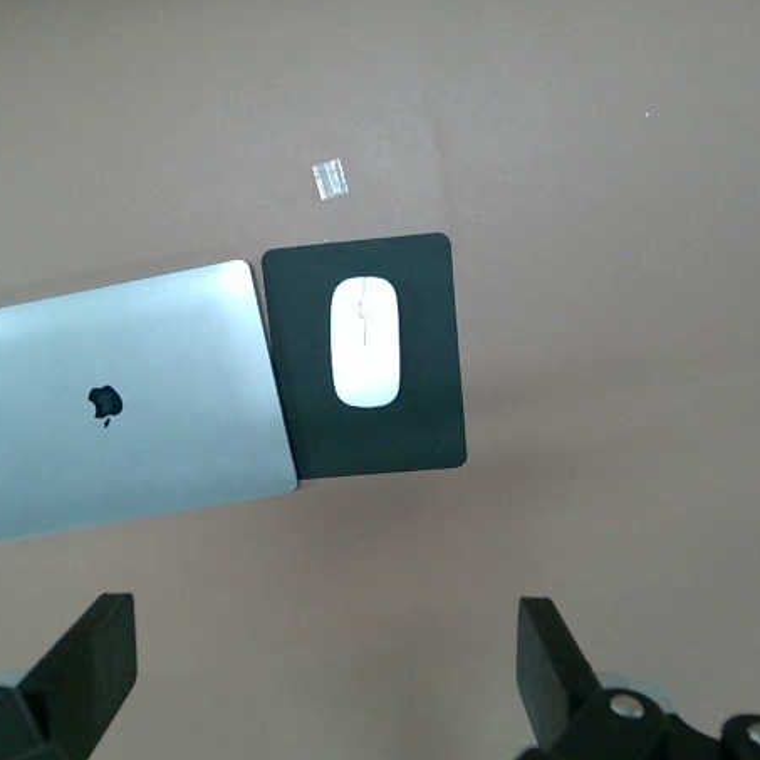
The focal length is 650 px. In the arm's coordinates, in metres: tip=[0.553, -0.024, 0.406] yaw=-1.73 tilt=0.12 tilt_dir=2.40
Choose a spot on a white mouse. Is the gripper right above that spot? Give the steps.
White mouse: pixel (366, 341)
Going straight down, the gripper lands at: (387, 352)
Offset right in the picture ≈ -0.018 m
Offset up in the picture ≈ 0.010 m
Picture right, in the arm's axes = (cos(yaw), sin(yaw)) = (cos(-1.73), sin(-1.73)) = (-0.159, -0.987)
Picture up, in the arm's axes = (-sin(yaw), cos(yaw)) = (0.987, -0.159)
Move = offset right * picture right + offset up * picture up = -0.018 * (-0.159, -0.987) + 0.010 * (0.987, -0.159) = (0.013, 0.016) m
Goal = tip + move = (0.553, -0.024) + (0.013, 0.016) = (0.566, -0.008) m
Length of the move = sqrt(0.013^2 + 0.016^2) = 0.021 m
Lined up (within 0.02 m)? 0.021 >= 0.02, so no
